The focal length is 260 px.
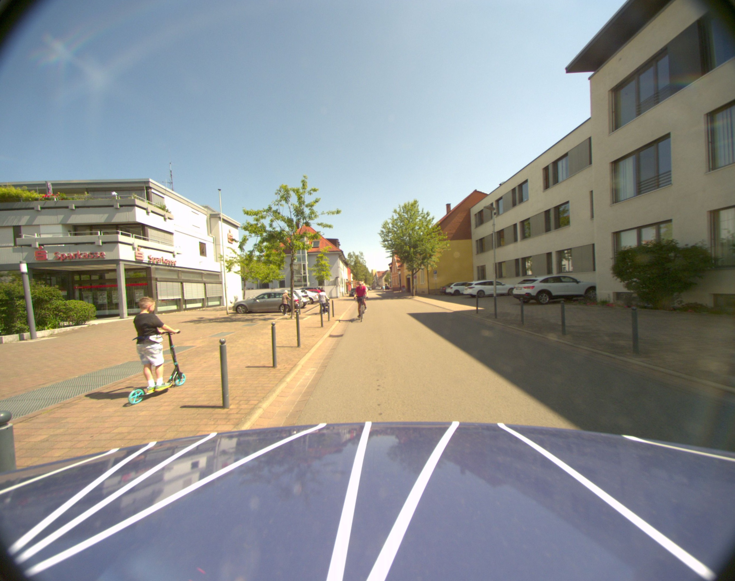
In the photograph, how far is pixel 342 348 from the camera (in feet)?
24.3

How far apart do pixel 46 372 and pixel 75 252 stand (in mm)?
13770

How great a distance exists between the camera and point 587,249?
54.0 feet

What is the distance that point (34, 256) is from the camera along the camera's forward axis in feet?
47.9

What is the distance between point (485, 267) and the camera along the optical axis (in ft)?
111

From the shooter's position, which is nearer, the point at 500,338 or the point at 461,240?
the point at 500,338

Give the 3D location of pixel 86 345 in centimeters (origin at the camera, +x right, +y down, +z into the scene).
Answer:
(-938, 173, 858)

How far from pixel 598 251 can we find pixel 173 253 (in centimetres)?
2675

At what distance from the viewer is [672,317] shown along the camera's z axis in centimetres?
851

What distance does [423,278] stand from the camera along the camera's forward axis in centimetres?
3717

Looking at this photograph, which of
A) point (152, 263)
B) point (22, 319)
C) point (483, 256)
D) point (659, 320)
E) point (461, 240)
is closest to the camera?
point (659, 320)

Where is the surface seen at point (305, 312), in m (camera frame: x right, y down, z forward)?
(-4.43, 1.35, 18.07)

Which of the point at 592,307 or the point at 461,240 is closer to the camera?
the point at 592,307

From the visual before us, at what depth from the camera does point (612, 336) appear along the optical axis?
6.82 m

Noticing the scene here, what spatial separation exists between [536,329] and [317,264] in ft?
116

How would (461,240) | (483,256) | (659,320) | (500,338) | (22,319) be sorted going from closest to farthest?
(500,338) < (659,320) < (22,319) < (483,256) < (461,240)

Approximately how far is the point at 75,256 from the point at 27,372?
43.7ft

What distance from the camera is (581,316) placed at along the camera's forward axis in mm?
10221

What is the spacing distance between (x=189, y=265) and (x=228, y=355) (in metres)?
18.7

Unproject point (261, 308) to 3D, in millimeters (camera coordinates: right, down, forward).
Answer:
(-7058, 990, 16969)

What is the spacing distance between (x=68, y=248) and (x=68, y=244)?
209 millimetres

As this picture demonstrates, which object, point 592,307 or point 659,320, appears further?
point 592,307

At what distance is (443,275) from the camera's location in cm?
3378
